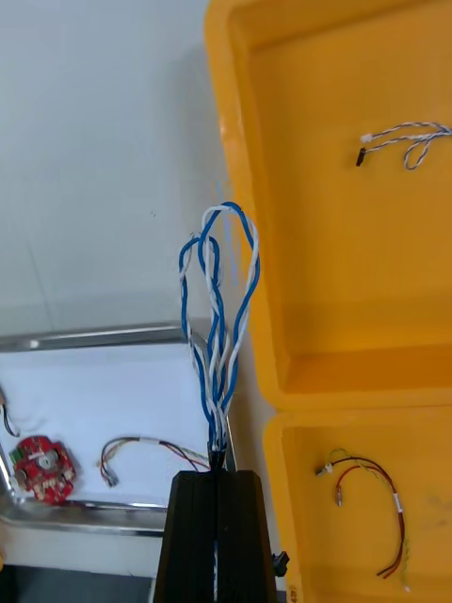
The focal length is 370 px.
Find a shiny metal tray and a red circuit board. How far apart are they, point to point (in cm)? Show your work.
Shiny metal tray: pixel (74, 515), depth: about 46.0 cm
Red circuit board: pixel (49, 472), depth: about 45.8 cm
Difference across the image: about 6.3 cm
Depth difference = 46.0 - 45.8 = 0.2 cm
Total distance = sqrt(difference across the image^2 + depth difference^2) = sqrt(6.3^2 + 0.2^2) = 6.3 cm
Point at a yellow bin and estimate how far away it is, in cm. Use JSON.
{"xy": [352, 313], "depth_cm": 33.7}
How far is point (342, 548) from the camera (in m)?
0.411
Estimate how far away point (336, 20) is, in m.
0.274
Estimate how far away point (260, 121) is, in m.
0.307
